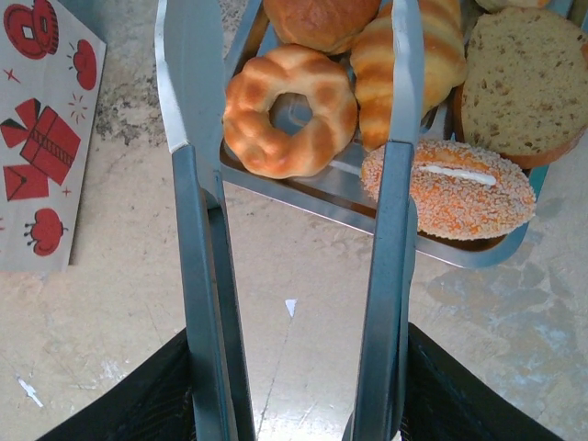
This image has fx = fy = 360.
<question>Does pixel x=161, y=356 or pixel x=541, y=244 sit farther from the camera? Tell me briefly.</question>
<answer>Probably pixel x=541, y=244.</answer>
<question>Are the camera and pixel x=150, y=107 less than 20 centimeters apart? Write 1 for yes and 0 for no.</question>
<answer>0</answer>
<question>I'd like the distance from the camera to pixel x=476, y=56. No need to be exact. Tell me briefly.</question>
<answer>25 centimeters, roughly.</answer>
